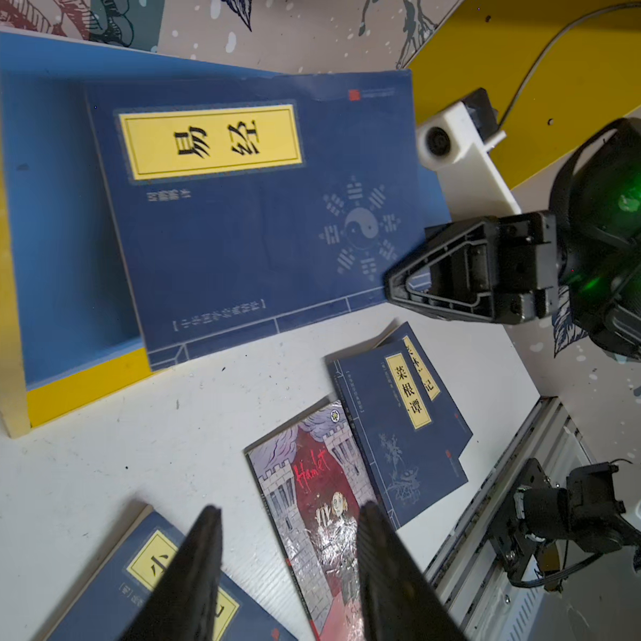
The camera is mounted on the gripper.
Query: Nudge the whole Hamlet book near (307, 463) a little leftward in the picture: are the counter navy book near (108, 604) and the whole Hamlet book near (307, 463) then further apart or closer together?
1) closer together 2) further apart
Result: 1)
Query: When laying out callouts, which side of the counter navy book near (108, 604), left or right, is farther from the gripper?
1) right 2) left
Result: 2)
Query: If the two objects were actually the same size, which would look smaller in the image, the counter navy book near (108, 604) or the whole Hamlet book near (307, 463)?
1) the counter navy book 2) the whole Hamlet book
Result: 2)
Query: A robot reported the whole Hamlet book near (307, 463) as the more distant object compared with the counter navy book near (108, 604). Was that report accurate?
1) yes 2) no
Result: 1)
